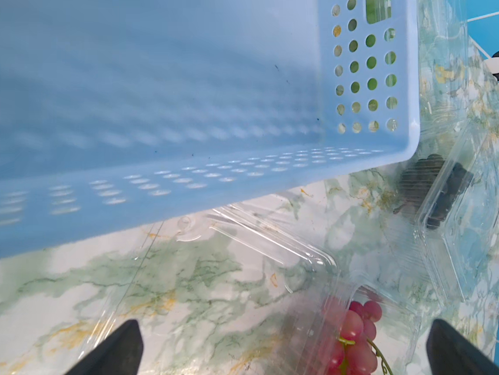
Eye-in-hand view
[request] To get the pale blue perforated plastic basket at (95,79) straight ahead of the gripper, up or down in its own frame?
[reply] up
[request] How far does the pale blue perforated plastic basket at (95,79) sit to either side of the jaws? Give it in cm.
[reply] left 9.8 cm
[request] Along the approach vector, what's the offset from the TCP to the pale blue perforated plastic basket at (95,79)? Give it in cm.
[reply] 9.8 cm
